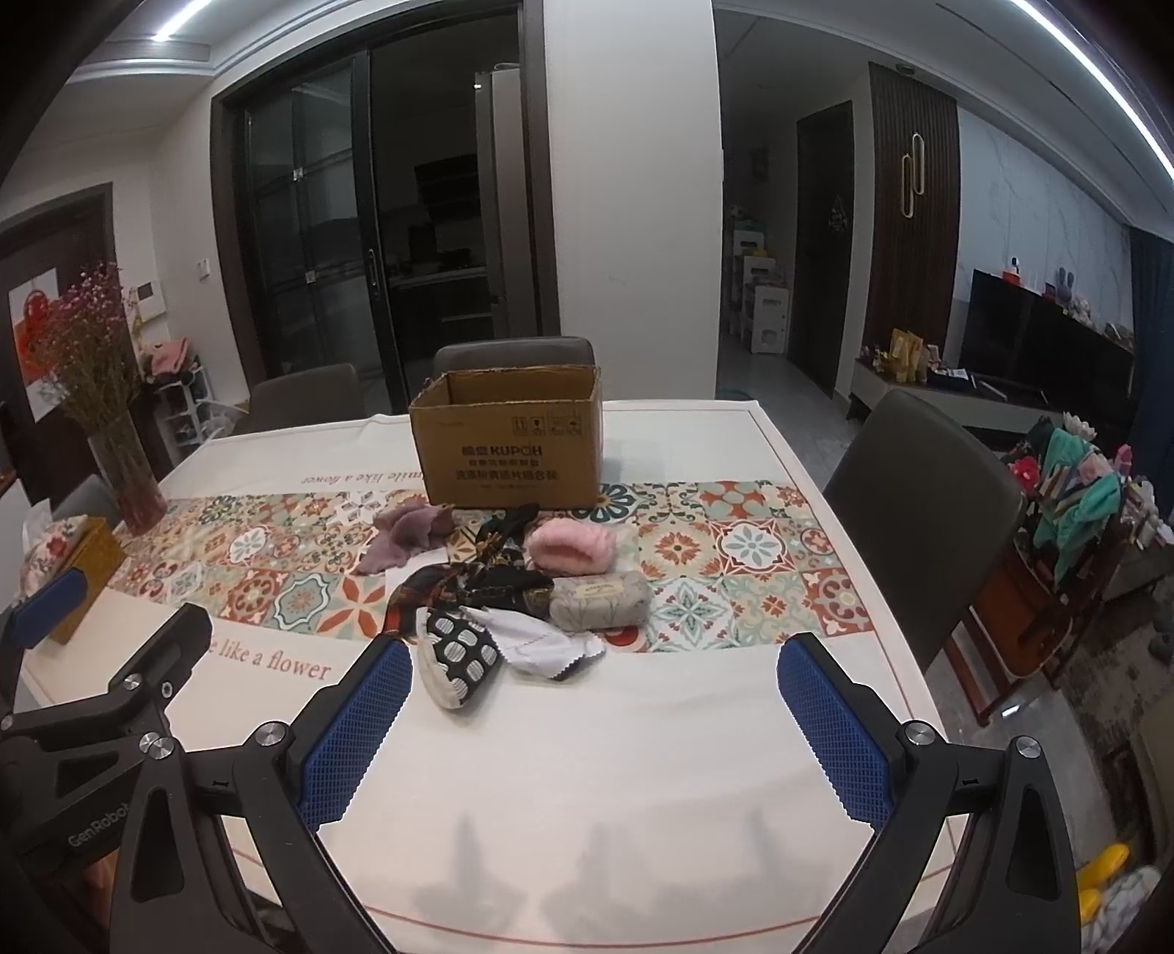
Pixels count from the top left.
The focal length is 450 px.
<question>Hey, the place where the grey pouch located at 609,601 is: how would the cardboard box located at 503,435 have to move to get there, in the camera's left/right, up/down and forward/back? Measure in mm.</question>
<answer>Right by 122 mm, down by 172 mm, back by 112 mm.</answer>
<question>How do I get the white cloth located at 536,647 to the location of the grey pouch located at 609,601? Answer in camera directions: left/right, up/down, forward/back. Measure in mm.</question>
<answer>Right by 67 mm, up by 39 mm, forward by 22 mm.</answer>
